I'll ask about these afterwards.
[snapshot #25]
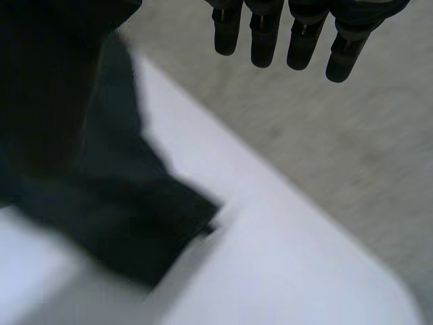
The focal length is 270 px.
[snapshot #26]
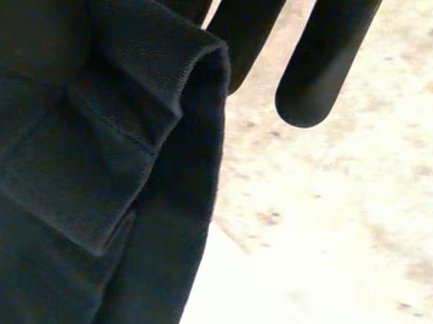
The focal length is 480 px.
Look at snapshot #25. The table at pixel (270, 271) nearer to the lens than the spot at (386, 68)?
Yes
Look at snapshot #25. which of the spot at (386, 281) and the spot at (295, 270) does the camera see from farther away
The spot at (386, 281)
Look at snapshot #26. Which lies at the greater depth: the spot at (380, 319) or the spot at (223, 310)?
The spot at (380, 319)
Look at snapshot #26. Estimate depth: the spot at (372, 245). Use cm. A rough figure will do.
70cm
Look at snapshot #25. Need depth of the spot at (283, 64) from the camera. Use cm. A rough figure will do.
57cm
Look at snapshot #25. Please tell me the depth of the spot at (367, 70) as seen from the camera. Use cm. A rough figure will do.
51cm
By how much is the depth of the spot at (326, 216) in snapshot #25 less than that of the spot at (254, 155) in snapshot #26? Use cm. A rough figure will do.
12cm
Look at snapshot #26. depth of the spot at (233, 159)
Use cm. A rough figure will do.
74cm
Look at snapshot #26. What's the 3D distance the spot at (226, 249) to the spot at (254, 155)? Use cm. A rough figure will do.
14cm
